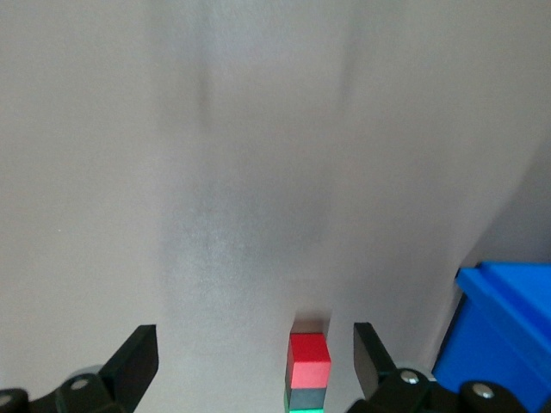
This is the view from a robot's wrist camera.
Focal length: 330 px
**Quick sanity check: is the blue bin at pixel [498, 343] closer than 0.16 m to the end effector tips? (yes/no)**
no

